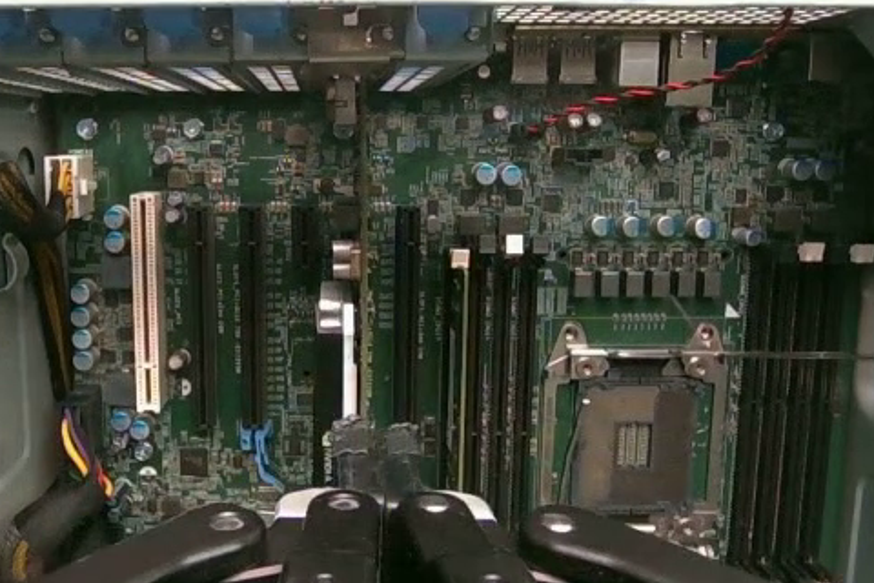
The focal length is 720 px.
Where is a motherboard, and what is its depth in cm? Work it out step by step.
Pixel: (501, 261)
Edge pixels: (71, 291), (854, 308)
Size in pixels = √((854 - 71)² + (308 - 291)²) = 783 px
Real size ≈ 31.7 cm
Distance = focal length × real size / size in pixels = 720 × 31.7 / 783 = 29.1 cm
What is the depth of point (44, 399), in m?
0.282
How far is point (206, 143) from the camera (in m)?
0.282
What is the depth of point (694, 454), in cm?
29.8
